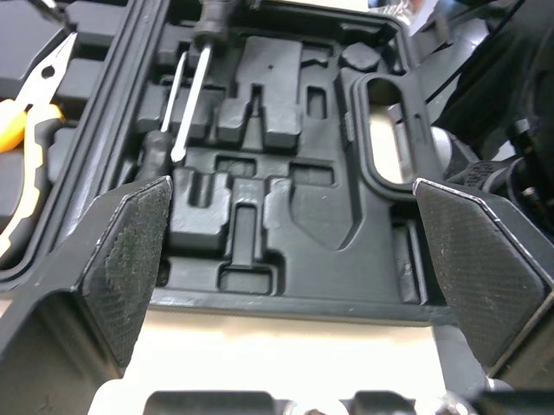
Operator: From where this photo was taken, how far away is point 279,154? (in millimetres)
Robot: The depth of point 279,154 is 209 millimetres.
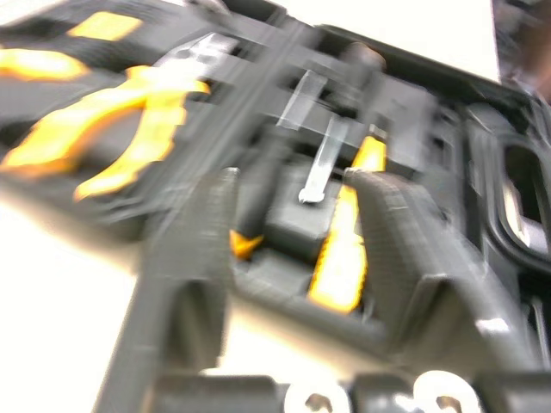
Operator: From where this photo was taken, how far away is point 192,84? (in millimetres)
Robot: The depth of point 192,84 is 195 millimetres.
